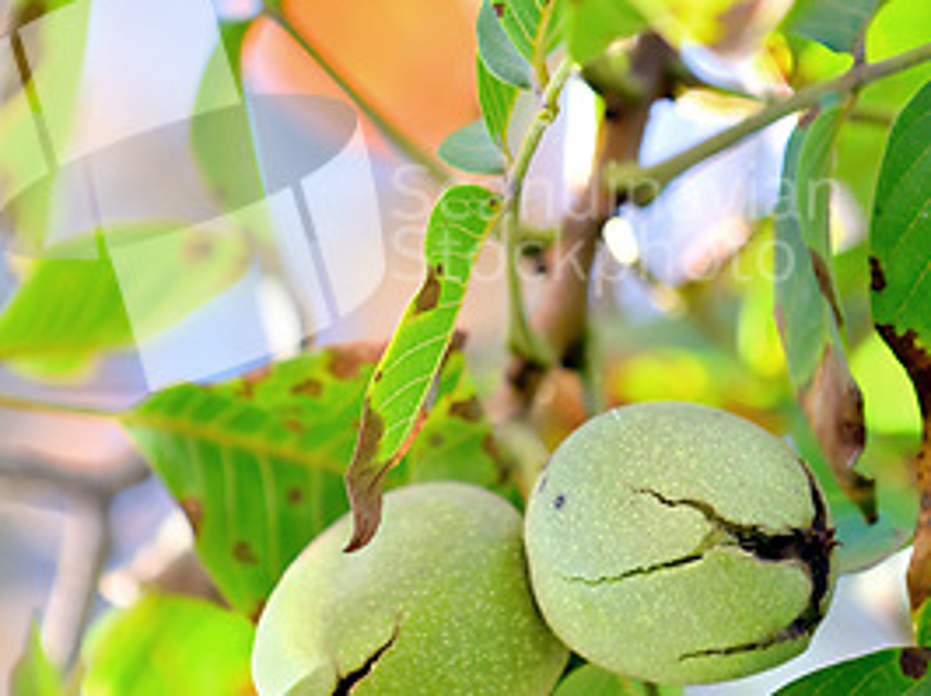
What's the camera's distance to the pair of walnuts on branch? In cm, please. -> 38.6 cm.
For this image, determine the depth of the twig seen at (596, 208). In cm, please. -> 41.5 cm.
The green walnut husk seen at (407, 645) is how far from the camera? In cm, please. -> 38.6 cm.
